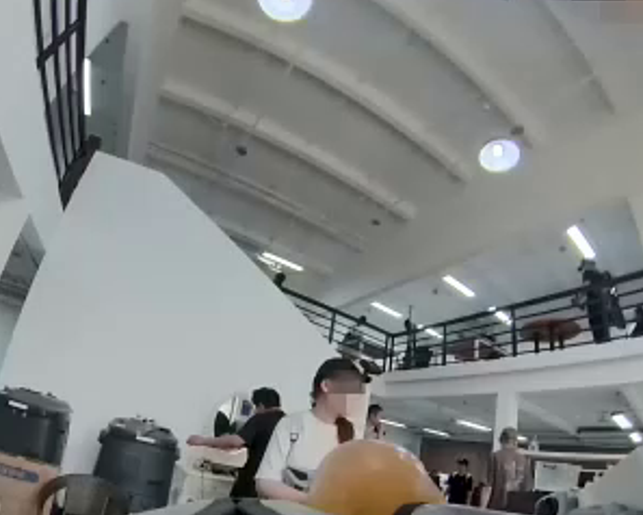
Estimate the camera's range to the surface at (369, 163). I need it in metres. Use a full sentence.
Measured from the camera, the surface at (369, 163) is 6.540 metres away.
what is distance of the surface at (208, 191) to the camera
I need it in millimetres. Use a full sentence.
In this image, the depth of the surface at (208, 191) is roughly 7185 millimetres.
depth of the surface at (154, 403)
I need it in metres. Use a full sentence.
Looking through the camera, the surface at (154, 403) is about 2.332 metres away.
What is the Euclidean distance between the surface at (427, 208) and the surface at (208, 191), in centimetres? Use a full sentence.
The segment joining the surface at (427, 208) and the surface at (208, 191) has a length of 467.1 centimetres.
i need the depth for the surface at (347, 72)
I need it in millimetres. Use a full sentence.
The surface at (347, 72) has a depth from the camera of 5148 millimetres.
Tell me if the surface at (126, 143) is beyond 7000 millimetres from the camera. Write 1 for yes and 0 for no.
0
